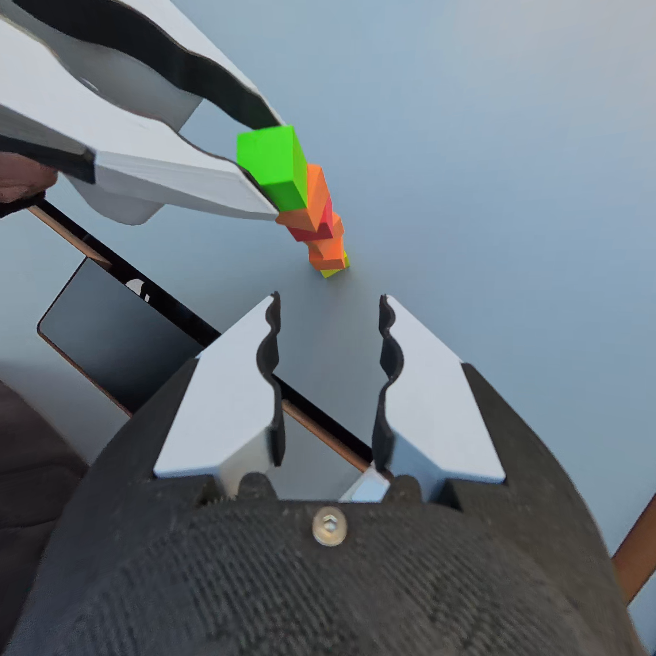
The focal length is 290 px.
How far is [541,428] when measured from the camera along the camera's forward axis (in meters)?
0.230

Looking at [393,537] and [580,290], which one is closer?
[393,537]

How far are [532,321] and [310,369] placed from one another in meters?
0.190

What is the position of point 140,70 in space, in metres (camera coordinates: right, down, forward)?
(-0.074, -0.102, 0.115)

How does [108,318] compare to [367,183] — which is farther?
[108,318]

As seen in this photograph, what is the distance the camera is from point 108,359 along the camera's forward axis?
296 mm

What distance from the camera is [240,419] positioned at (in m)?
0.073

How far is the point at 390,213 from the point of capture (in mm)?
266

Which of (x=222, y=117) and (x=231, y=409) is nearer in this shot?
(x=231, y=409)

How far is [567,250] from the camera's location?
0.786 ft

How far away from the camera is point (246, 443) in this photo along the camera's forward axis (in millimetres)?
67

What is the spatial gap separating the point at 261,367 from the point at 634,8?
44.1 cm

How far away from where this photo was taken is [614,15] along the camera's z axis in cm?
25.0

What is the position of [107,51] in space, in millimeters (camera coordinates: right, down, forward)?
(-82, -103, 108)

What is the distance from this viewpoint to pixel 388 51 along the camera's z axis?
0.281 meters

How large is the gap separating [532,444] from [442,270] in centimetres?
20.9

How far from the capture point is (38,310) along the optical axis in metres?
0.314

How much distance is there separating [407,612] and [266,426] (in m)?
0.043

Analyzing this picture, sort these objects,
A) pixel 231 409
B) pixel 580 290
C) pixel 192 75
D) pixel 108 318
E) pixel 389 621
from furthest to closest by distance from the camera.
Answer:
pixel 108 318
pixel 580 290
pixel 192 75
pixel 231 409
pixel 389 621

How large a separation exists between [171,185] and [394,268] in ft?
0.647

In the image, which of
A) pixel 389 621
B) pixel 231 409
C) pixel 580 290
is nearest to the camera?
pixel 389 621

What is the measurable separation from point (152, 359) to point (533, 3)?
48.8 cm

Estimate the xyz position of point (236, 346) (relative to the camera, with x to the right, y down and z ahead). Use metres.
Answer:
(-0.030, 0.006, 0.097)
